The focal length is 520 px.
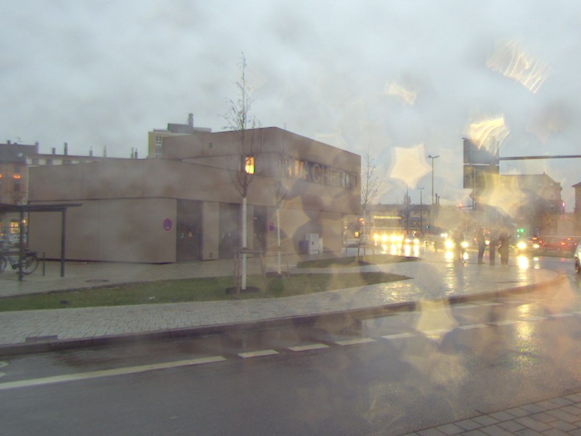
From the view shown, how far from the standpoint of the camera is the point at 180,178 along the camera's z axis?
24.7 metres

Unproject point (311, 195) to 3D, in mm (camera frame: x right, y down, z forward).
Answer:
(1481, -1477, 35522)

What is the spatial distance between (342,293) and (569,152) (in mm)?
20108

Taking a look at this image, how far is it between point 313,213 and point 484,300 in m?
25.6

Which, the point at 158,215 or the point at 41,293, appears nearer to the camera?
the point at 41,293

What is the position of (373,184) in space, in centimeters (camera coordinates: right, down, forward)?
(422, -161, 2591)

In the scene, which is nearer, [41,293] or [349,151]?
[41,293]

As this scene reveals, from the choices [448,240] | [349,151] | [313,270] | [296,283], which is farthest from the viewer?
[349,151]

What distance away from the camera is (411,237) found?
7505 cm

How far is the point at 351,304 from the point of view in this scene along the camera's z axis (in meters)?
9.53

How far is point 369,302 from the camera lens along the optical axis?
982 cm

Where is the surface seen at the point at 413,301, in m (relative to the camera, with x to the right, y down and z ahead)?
(2.49, 1.62, 10.24)

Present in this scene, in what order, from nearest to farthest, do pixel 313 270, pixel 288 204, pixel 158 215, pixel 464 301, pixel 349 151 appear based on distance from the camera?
1. pixel 464 301
2. pixel 313 270
3. pixel 158 215
4. pixel 288 204
5. pixel 349 151

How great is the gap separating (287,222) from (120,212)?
36.5 feet

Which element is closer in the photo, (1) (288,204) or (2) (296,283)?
(2) (296,283)

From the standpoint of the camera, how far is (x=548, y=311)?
858 cm

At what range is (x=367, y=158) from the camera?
26.0 m

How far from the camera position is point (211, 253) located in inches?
1060

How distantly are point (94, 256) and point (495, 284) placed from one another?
19.7 metres

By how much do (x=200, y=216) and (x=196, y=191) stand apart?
1.31 m

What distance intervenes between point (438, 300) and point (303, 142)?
25.2 m

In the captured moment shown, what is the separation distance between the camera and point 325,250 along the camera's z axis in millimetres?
34228

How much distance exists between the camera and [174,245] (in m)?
24.7
